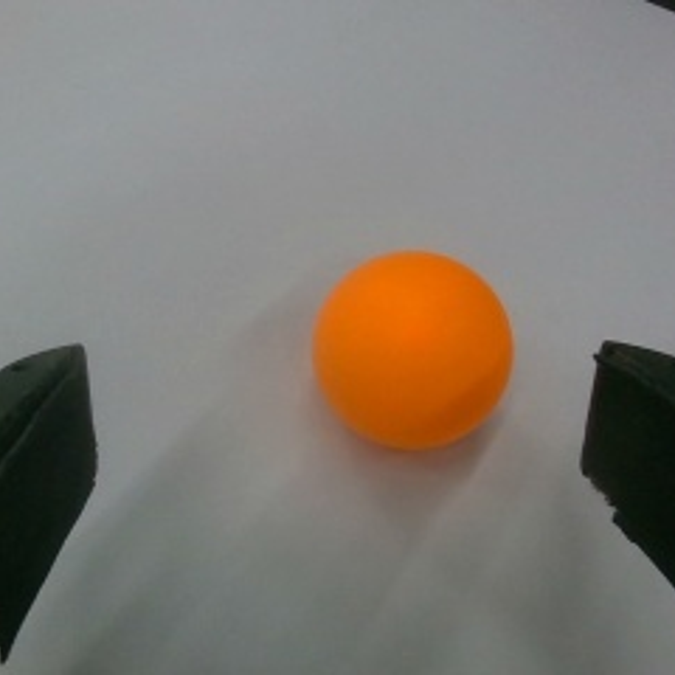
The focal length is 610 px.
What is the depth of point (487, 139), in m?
0.202
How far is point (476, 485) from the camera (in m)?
0.130
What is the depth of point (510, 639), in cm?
11.2
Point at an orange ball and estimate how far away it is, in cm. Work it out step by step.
Pixel: (412, 324)
Edge pixels: (316, 350), (513, 350)
Size in the image = 513 - 316 = 197 px
Real size ≈ 3.7 cm
Distance = focal length * real size / size in the image = 610 * 3.7 / 197 = 11.5 cm
